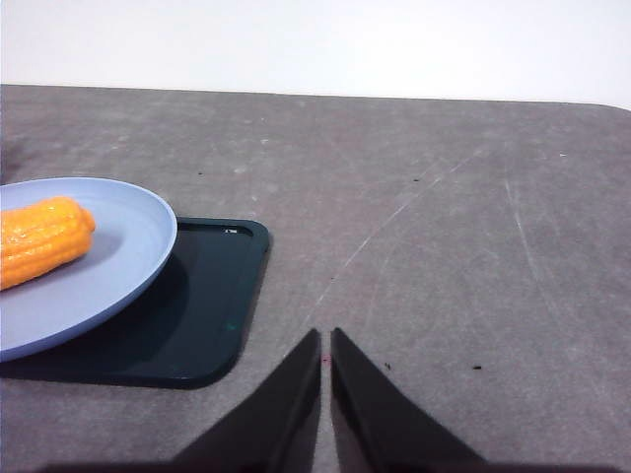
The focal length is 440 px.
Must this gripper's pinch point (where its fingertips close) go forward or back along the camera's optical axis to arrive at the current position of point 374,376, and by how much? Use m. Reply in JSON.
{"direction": "back", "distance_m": 0.032}

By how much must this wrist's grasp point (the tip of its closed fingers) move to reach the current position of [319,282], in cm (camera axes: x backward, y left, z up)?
(-20.0, 0.4, -0.5)

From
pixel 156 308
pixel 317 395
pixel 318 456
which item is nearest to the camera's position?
pixel 317 395

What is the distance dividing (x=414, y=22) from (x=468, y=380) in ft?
1.815

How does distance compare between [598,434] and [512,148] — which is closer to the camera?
[598,434]

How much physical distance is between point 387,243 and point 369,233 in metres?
0.021

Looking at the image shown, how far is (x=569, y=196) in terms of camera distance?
0.447m

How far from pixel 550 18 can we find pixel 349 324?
1.951ft

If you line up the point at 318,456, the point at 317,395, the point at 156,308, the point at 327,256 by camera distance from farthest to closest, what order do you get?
the point at 327,256, the point at 156,308, the point at 318,456, the point at 317,395

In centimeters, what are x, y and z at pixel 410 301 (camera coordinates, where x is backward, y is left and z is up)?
(-31.0, -6.1, -4.6)

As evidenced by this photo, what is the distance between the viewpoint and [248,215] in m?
0.398

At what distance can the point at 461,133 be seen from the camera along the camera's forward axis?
23.01 inches

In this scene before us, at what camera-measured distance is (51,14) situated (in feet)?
2.110

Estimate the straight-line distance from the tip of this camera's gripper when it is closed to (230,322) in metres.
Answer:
0.165

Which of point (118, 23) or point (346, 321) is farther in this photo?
point (118, 23)

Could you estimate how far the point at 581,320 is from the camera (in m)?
0.300

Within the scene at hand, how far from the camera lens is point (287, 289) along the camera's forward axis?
31.5 centimetres

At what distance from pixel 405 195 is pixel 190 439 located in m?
0.297

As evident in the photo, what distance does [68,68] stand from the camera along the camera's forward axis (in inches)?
26.99

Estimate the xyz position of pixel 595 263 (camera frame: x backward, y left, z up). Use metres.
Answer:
(-0.355, -0.216, -0.023)

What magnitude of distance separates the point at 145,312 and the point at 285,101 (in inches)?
18.25

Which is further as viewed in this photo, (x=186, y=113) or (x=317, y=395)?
(x=186, y=113)

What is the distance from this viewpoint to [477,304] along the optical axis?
1.018ft

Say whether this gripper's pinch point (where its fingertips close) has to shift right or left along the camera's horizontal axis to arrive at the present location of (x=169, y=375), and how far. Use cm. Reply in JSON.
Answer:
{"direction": "left", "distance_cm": 8.5}

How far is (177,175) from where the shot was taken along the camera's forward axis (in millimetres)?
456

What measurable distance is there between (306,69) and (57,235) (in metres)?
0.491

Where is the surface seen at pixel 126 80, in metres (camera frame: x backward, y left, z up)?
(-0.694, 0.305, 0.241)
